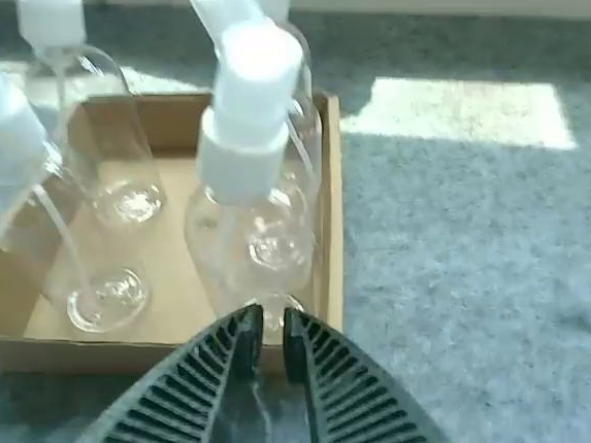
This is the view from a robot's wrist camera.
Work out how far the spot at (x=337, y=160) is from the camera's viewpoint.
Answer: Looks like 23.1 cm.
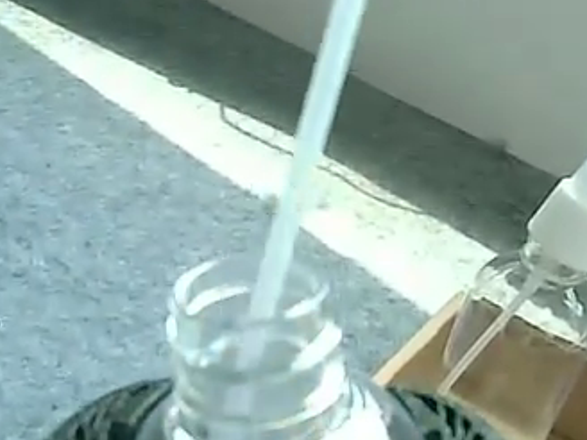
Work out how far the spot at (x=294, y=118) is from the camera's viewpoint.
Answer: Looks like 50.6 cm.
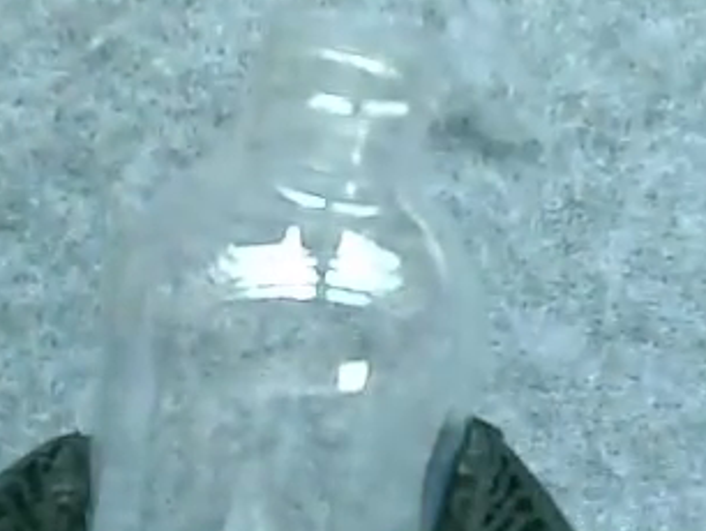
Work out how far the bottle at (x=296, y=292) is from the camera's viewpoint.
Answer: Looks like 16.0 cm.
